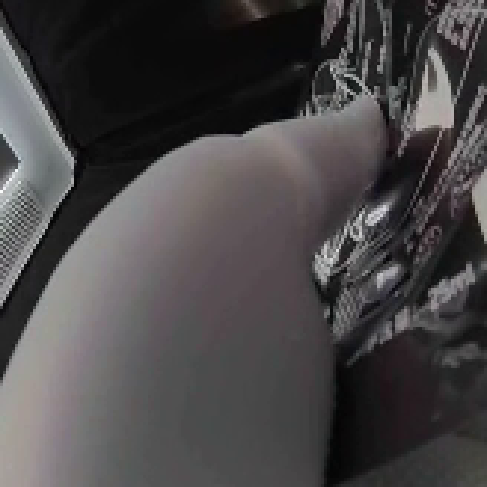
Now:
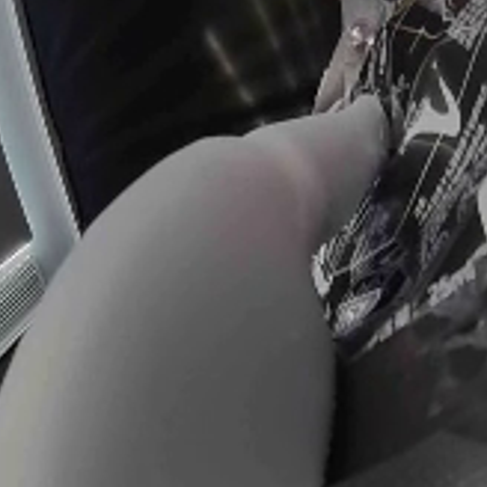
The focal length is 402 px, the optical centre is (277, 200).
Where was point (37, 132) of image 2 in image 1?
[3, 54]
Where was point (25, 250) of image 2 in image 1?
[15, 178]
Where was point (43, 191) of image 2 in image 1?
[21, 115]
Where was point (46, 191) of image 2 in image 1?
[24, 114]
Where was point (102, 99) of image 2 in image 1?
[64, 0]
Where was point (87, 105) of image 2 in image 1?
[49, 10]
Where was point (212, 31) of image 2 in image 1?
out of view
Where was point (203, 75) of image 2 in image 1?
out of view
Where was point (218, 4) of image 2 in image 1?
out of view
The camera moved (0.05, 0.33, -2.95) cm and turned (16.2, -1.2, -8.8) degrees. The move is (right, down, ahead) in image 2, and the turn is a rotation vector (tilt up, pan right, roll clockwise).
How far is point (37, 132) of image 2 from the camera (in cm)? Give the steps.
In image 1: (3, 54)
Lens distortion: too large to triangulate
Depth by eye ≈ 131.9 cm
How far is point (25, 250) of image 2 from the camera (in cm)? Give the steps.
In image 1: (15, 178)
Lens distortion: too large to triangulate
Depth by eye ≈ 135.5 cm
